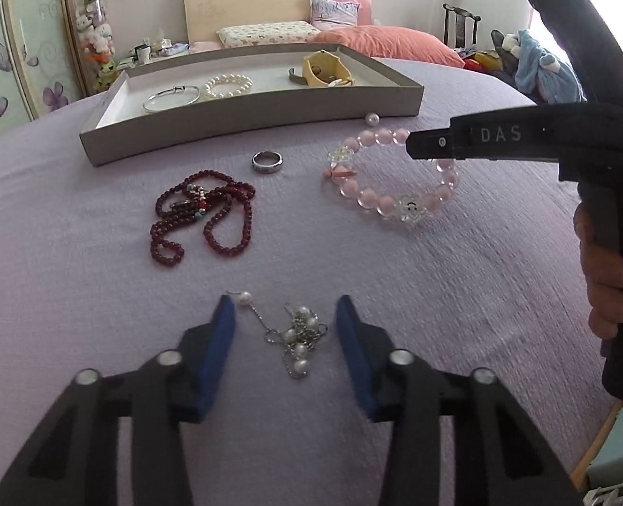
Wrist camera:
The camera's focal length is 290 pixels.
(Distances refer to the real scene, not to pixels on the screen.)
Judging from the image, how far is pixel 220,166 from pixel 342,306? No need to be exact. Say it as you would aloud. Fourteen centimetres
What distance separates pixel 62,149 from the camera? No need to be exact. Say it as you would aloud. Twenty-one centimetres
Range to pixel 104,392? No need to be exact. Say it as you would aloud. Six centimetres
